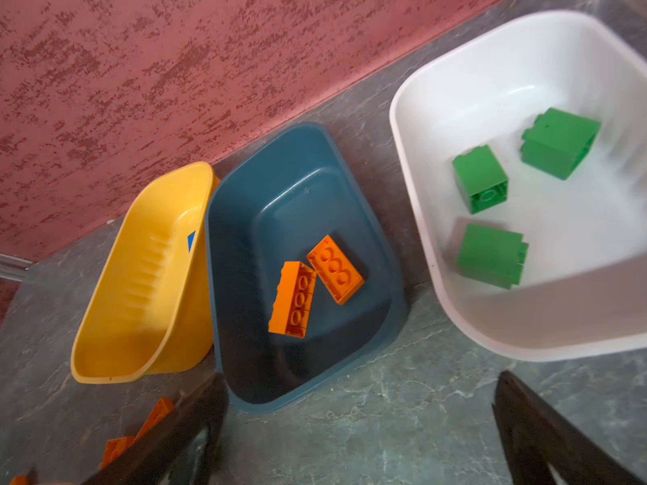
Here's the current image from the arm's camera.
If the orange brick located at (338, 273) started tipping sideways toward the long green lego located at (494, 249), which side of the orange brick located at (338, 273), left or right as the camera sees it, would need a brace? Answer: Right.
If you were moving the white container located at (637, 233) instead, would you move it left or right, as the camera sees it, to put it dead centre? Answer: Left.
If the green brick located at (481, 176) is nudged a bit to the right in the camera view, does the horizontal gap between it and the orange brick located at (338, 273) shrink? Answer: No.
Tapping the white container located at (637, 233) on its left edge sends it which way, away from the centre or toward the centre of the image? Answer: Away from the centre.
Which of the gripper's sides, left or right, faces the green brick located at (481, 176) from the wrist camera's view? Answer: Right.
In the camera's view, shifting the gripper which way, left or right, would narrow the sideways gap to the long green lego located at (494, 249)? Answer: Right.
